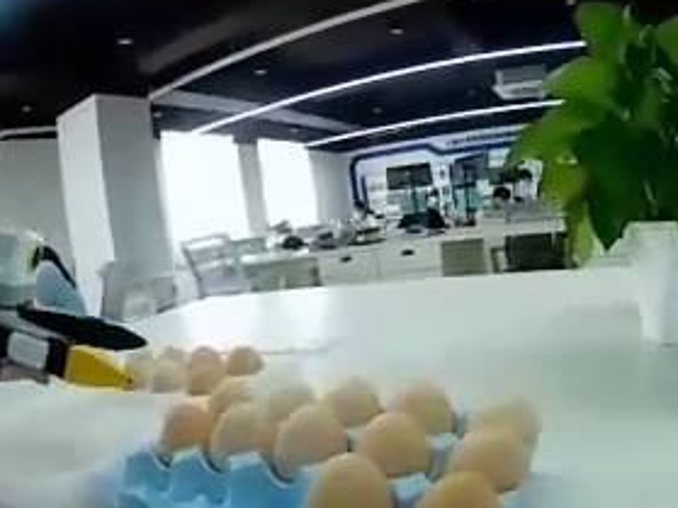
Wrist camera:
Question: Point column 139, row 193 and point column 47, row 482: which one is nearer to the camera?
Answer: point column 47, row 482

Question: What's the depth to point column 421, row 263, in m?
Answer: 2.90 m

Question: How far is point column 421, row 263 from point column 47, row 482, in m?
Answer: 2.67 m

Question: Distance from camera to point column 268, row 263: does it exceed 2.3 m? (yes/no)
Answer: yes

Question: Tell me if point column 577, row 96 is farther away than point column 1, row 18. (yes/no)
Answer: no

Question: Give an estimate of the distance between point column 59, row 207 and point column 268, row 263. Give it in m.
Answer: 2.78 m

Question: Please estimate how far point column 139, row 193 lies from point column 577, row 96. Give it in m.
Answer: 4.51 m

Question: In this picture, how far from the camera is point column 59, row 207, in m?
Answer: 4.59 m

